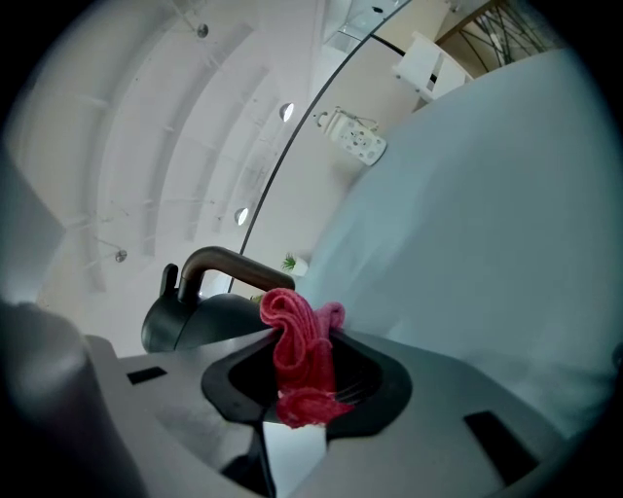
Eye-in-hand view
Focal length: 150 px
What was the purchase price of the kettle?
The photo cannot show that.
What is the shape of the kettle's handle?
The handle has a curved, arched shape.
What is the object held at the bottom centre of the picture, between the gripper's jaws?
It is a bunched piece of pinkish-red cloth.
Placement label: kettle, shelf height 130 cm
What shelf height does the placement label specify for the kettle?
The label specifies a shelf height of 130 cm.
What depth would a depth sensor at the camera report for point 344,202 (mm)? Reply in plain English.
Around 429 mm.
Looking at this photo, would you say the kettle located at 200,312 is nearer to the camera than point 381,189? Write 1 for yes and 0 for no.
1
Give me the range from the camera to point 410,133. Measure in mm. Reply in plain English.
Close to 217 mm.
